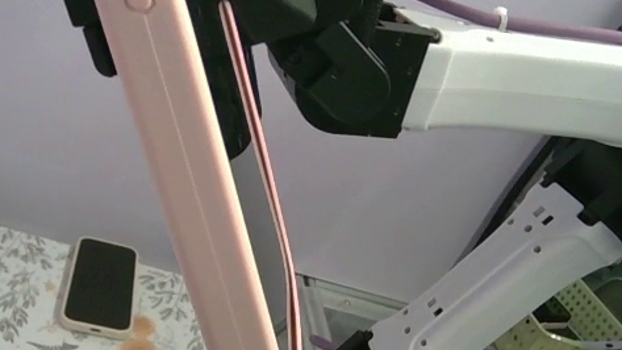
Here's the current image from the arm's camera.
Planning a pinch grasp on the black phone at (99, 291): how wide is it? The real width of the black phone at (99, 291) is roughly 3.1in.
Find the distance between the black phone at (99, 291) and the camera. Seen from the camera, the black phone at (99, 291) lies at a depth of 24.7in.
